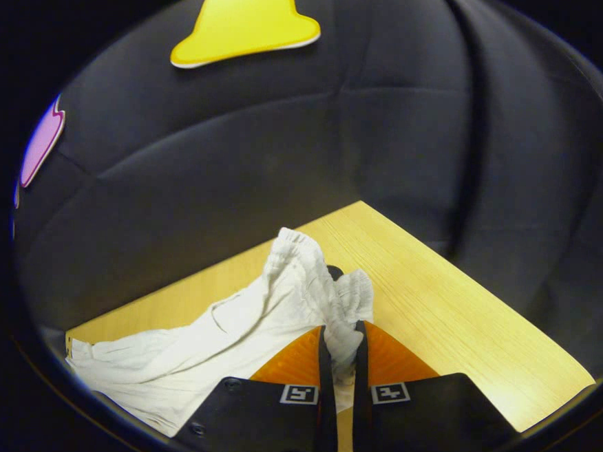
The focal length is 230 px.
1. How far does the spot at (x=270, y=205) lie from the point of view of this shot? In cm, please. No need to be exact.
29 cm.
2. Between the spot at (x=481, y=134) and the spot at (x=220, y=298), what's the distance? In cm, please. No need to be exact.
48 cm.
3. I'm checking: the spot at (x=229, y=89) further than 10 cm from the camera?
Yes.
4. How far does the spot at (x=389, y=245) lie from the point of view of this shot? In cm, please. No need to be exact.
23 cm.
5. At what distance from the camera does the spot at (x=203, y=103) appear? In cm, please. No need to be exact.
18 cm.
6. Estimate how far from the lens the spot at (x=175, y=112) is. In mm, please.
172 mm.
